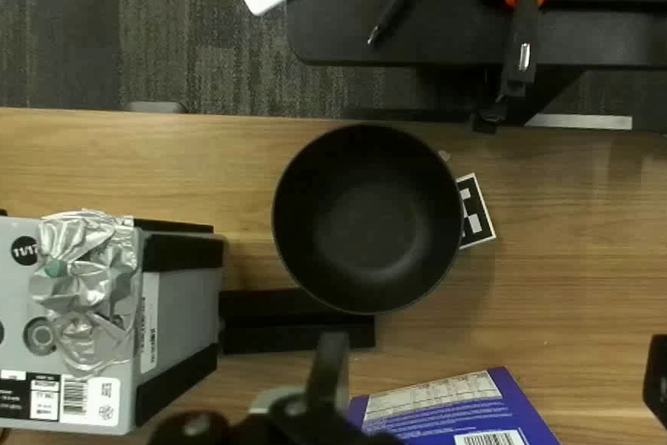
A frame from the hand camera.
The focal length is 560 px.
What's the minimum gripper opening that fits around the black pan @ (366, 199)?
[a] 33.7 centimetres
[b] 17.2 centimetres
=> [b]
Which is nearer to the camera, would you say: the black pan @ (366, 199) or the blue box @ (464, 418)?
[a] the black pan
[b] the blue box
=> [b]
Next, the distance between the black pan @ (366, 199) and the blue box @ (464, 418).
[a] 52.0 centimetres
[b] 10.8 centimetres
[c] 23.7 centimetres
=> [c]
